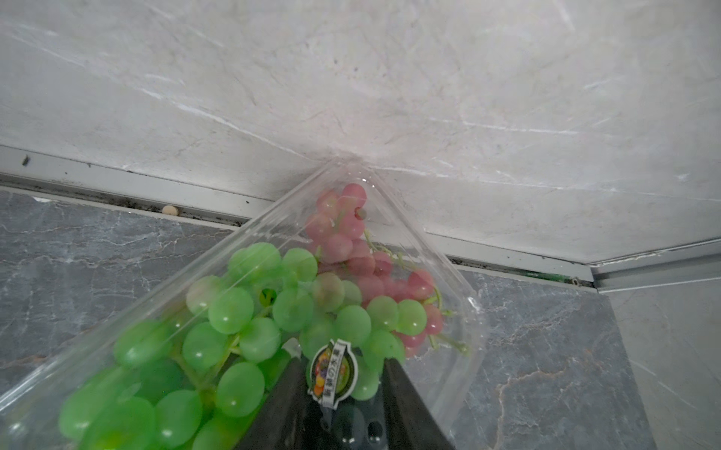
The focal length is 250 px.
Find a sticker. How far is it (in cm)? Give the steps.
Location: (334, 368)
Edges: (310, 371), (357, 377)
Size in pixels = √((357 − 310)² + (377 − 371)²) = 47 px
True size ≈ 1.5 cm
Depth = focal length × true size / size in pixels = 250 × 1.5 / 47 = 8.0 cm
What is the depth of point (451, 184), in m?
0.20
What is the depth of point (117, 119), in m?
0.15
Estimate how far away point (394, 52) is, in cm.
10.9
